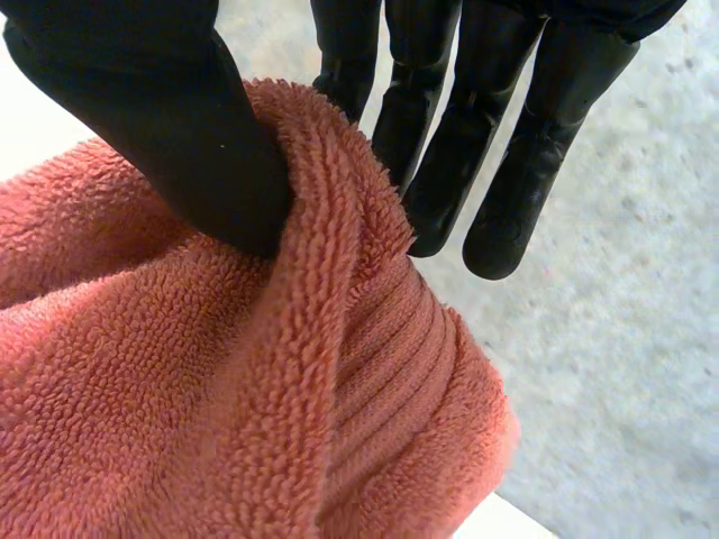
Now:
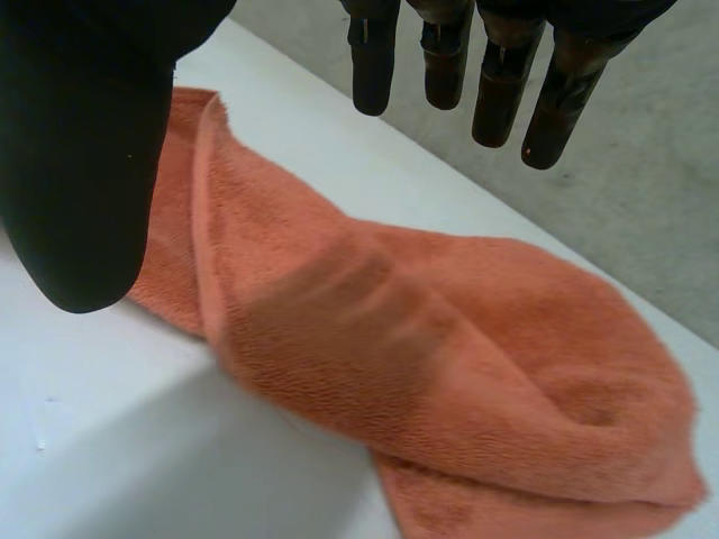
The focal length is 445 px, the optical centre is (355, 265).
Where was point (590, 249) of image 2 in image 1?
[548, 517]
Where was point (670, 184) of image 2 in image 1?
[612, 445]
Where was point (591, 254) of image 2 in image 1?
[550, 522]
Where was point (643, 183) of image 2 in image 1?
[586, 443]
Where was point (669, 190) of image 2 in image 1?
[613, 451]
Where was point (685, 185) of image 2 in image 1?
[628, 447]
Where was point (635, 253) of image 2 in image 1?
[596, 522]
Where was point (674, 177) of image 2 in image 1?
[615, 438]
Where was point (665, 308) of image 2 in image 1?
out of view
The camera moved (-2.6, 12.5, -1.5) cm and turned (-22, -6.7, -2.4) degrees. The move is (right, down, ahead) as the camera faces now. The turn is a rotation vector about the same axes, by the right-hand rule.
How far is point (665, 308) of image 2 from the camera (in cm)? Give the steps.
Same point in image 1: out of view, so can't triangulate
Depth ~ 58.2 cm
